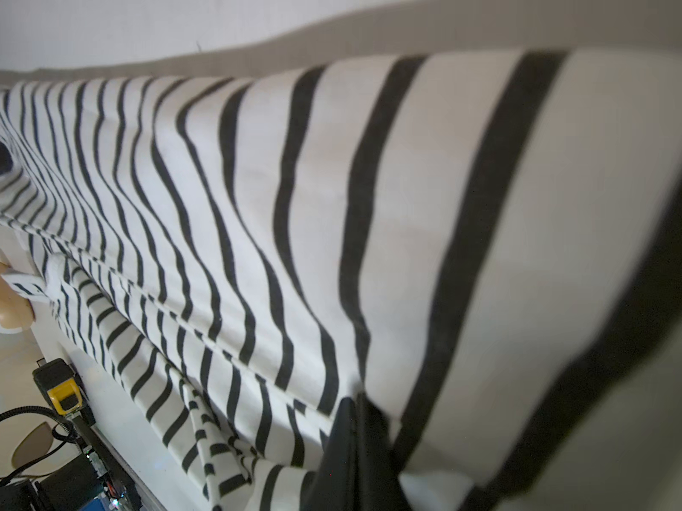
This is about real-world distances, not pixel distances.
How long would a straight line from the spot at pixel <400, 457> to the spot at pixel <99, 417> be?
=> About 52.7 centimetres
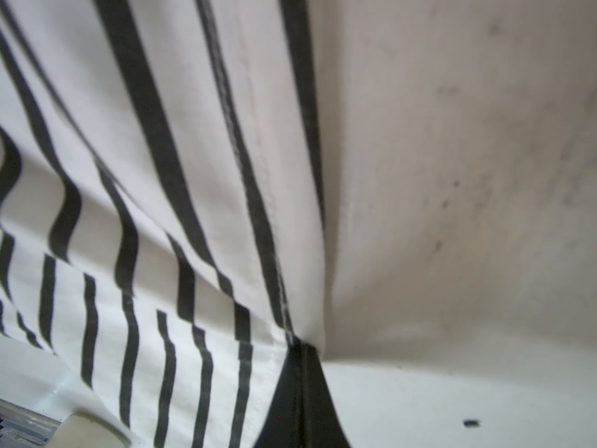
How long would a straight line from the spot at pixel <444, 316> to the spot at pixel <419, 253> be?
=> About 2.3 centimetres
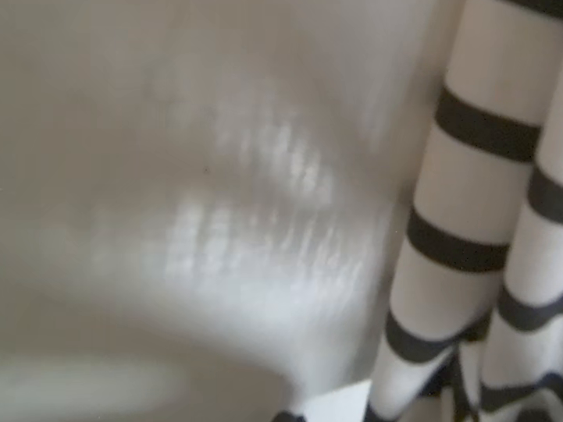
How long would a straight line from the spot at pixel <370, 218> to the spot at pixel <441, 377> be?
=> About 3.2 centimetres
